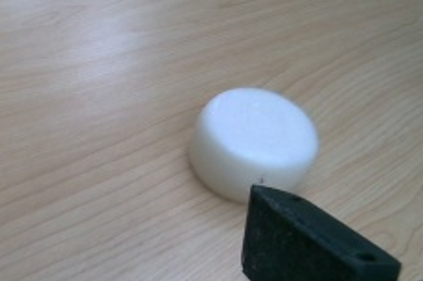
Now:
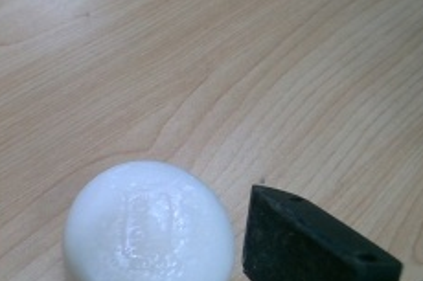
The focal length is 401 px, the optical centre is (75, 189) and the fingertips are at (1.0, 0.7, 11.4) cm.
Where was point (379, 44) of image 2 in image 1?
[417, 66]
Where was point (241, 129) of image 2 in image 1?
[310, 103]
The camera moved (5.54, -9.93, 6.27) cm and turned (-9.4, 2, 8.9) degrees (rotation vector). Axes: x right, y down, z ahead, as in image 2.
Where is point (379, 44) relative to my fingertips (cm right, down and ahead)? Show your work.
Same point in image 1: (417, 66)
Lens distortion: small
With the camera's turn undone = (417, 66) rotated by (9.4, -2, -8.9) degrees = (390, -60)
Disparity in y = -60 - 44 = -104 px
Pixels from centre = -60 - 189 = -249 px
Depth = (focal length * move down - pixels from centre * move ahead) / disparity = (401 * (-9.93) - (-249) * 6.27) / (-104) = (-3981.93 - (-1561.23)) / (-104) = -2420.7 / (-104) = 23.3 cm
Right of the camera ≈ 17.9 cm
Down from the camera ≈ -8.5 cm
Offset = (right, down, depth) - fingertips = (17.9, -8.5, 23.3) - (1.0, 0.7, 11.4) = (16.9, -9.2, 11.9) cm
Would closing now pinch that exact spot? no
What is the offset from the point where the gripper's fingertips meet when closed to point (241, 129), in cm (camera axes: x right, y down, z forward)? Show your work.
Same point in image 1: (310, 103)
Lens distortion: small
With the camera's turn undone = (310, 103) rotated by (9.4, -2, -8.9) degrees = (283, -3)
Disparity in y = -3 - 129 = -132 px
Pixels from centre = -3 - 189 = -192 px
Depth = (focal length * move down - pixels from centre * move ahead) / disparity = (401 * (-9.93) - (-192) * 6.27) / (-132) = (-3981.93 - (-1203.84)) / (-132) = -2778.09 / (-132) = 21.0 cm
Right of the camera = (x - centre x) * depth / focal length = (241 - 75) * 21.0 / 401 = 8.7 cm
Down from the camera = (y - centre y) * depth / focal length = (129 - 189) * 21.0 / 401 = -3.1 cm
Offset = (right, down, depth) - fingertips = (8.7, -3.1, 21.0) - (1.0, 0.7, 11.4) = (7.7, -3.8, 9.6) cm
Would closing now pinch that exact spot? no
